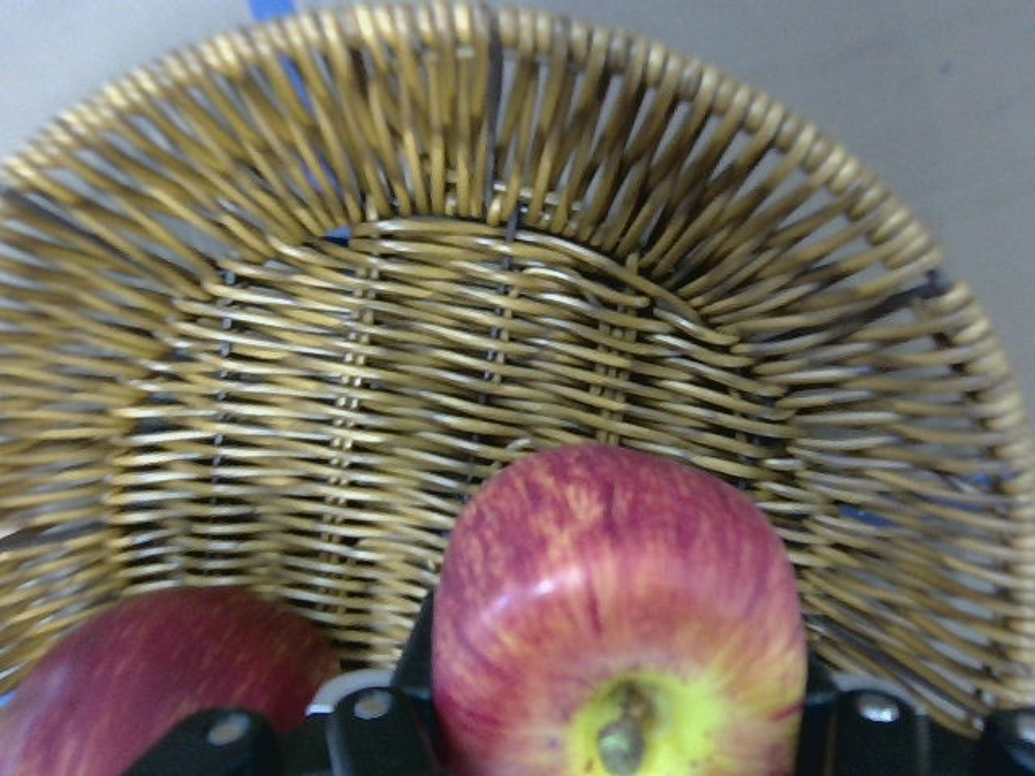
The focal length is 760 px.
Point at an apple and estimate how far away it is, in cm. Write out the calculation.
Pixel: (620, 629)
Opposite edges: (435, 609), (799, 609)
Span in pixels = 799 - 435 = 364 px
Actual span ≈ 5.5 cm
Distance = focal length × actual span / span in pixels = 760 × 5.5 / 364 = 11.5 cm
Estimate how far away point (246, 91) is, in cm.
13.4
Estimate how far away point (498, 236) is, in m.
0.177
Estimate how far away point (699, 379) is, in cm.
18.2
